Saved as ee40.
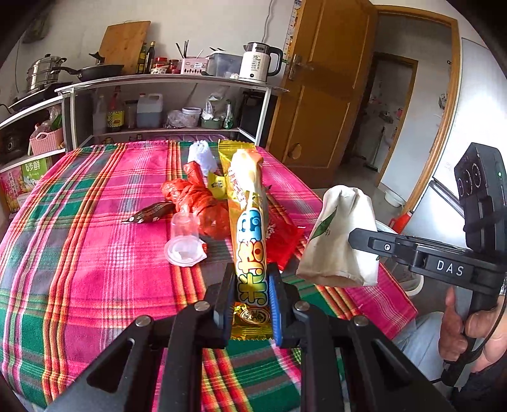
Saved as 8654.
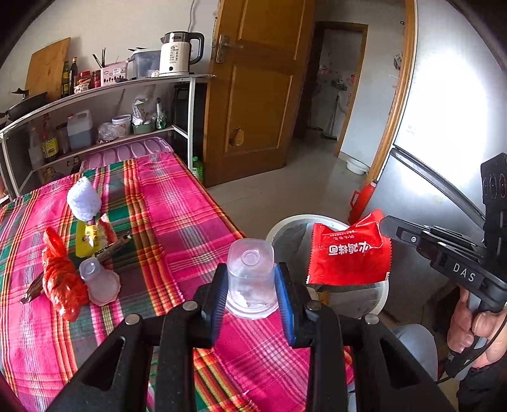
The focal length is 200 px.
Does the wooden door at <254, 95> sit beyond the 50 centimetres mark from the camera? yes
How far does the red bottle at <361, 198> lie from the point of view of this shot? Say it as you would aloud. one hundred five centimetres
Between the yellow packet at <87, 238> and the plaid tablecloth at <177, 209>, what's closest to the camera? the yellow packet
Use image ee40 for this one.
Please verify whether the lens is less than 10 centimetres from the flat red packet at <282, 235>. no
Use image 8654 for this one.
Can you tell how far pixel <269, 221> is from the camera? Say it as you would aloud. one hundred eleven centimetres
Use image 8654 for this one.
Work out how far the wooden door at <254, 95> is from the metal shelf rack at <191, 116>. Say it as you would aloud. forty-seven centimetres
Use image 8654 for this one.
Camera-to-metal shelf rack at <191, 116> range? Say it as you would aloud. eighty-four centimetres
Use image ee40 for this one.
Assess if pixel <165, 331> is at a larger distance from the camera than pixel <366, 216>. no
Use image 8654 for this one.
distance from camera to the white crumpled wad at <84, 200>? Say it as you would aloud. twenty-two centimetres
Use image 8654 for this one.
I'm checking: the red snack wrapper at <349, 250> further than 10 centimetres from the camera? yes
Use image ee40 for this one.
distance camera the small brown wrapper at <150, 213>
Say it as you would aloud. twenty-two centimetres
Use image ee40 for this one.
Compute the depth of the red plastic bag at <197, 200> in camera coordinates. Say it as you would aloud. twenty centimetres
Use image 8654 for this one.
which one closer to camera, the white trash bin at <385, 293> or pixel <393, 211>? the white trash bin at <385, 293>
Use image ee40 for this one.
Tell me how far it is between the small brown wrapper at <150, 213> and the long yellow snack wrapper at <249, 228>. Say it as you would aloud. seventeen centimetres
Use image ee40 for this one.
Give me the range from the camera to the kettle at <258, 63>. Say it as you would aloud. seventy-five centimetres
